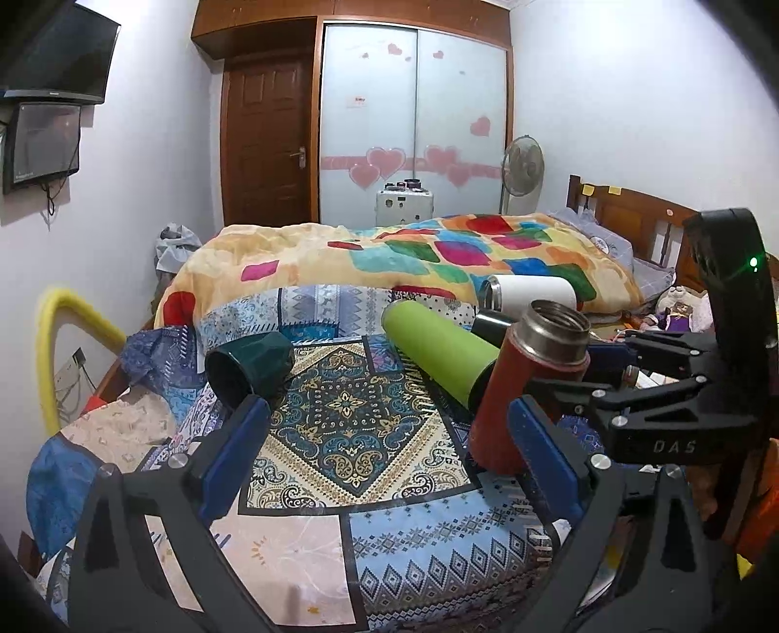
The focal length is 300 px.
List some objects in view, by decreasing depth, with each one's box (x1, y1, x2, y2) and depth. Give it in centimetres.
- wooden door: [221, 51, 312, 227]; 228.1 cm
- white sliding wardrobe: [319, 24, 507, 229]; 177.4 cm
- white suitcase: [376, 189, 434, 226]; 176.7 cm
- electric fan: [499, 135, 544, 215]; 162.2 cm
- colorful blanket: [155, 214, 642, 327]; 82.6 cm
- white tumbler: [478, 275, 576, 320]; 37.2 cm
- green cylindrical bottle: [382, 300, 499, 411]; 26.8 cm
- dark green cup: [205, 332, 294, 410]; 25.4 cm

